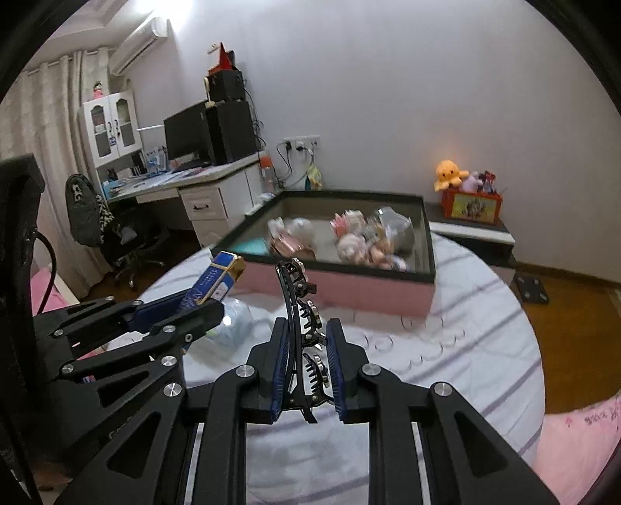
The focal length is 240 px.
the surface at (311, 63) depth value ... 98.3cm
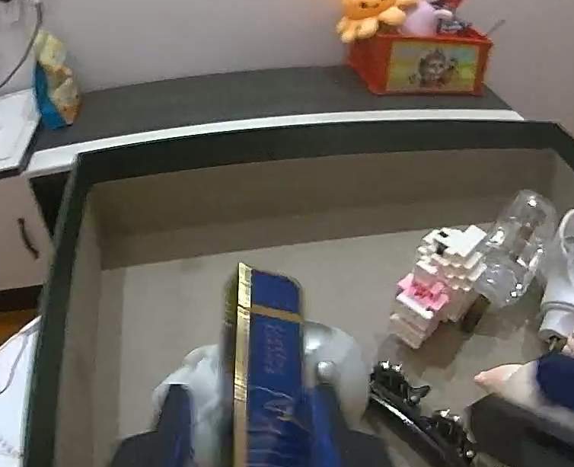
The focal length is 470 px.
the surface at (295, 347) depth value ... 12.3cm
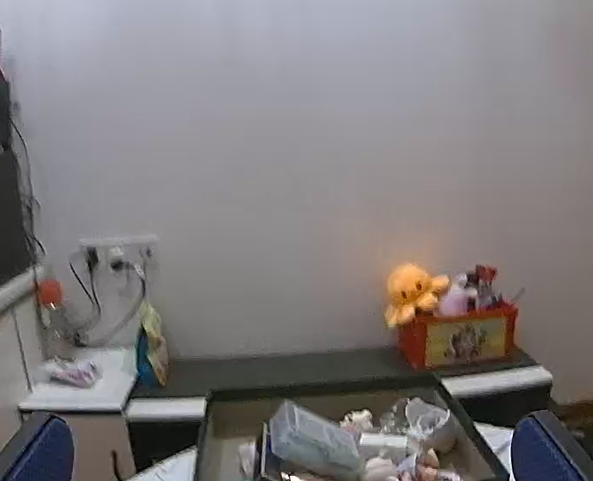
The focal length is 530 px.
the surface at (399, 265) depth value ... 160.0cm
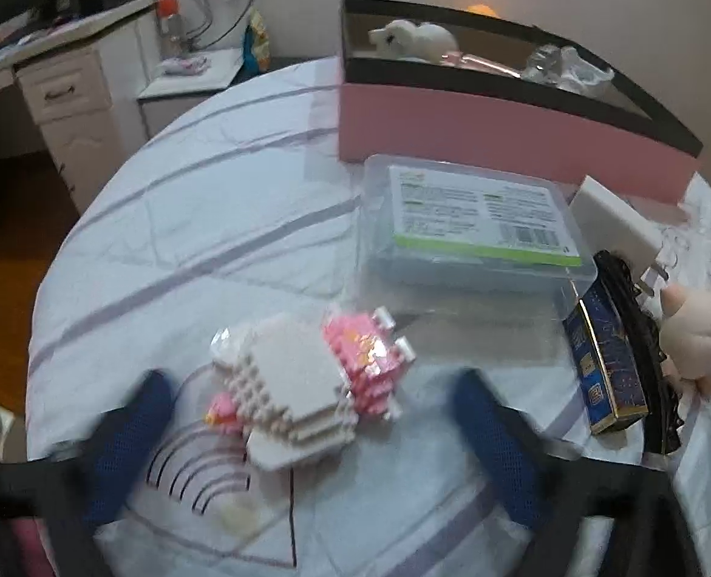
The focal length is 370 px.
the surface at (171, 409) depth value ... 9.8cm
